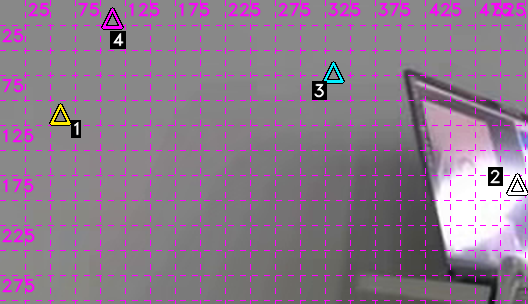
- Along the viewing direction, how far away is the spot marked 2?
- 0.741 metres
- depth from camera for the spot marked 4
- 0.623 metres
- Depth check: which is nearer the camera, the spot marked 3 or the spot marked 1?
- the spot marked 1
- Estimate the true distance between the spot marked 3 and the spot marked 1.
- 0.343 metres
